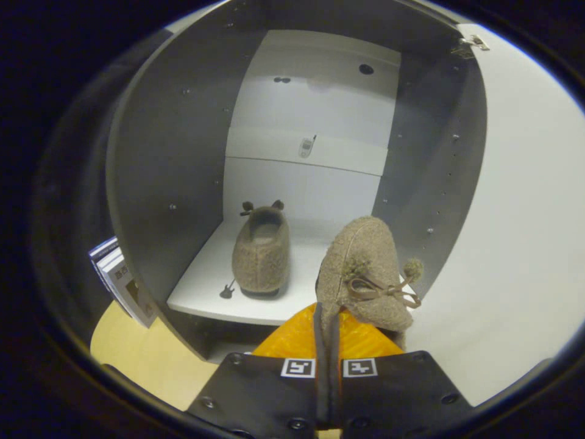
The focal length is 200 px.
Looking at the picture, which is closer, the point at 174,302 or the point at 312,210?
the point at 174,302

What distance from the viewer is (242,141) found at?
0.383m

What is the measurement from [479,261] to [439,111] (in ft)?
0.845

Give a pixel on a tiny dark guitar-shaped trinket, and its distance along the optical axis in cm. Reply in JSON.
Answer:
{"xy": [227, 290], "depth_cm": 21.6}

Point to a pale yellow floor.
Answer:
[141,360]

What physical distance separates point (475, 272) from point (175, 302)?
0.324 metres

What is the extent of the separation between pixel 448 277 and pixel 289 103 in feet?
1.465

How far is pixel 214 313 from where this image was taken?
0.179m

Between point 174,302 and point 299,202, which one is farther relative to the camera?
point 299,202

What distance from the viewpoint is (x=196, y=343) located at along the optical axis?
229 mm

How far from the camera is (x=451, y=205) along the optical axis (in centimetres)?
18.6

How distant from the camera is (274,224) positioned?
31.2cm

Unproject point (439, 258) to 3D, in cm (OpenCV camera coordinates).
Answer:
(18.0, 5.6, 19.4)

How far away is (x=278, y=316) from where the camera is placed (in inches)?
7.47

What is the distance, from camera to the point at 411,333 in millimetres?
208

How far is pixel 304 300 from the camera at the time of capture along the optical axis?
0.721 feet

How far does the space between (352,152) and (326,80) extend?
20.5 cm

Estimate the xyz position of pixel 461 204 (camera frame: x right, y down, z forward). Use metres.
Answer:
(0.189, -0.023, 0.167)

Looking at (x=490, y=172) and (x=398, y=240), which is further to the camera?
(x=398, y=240)
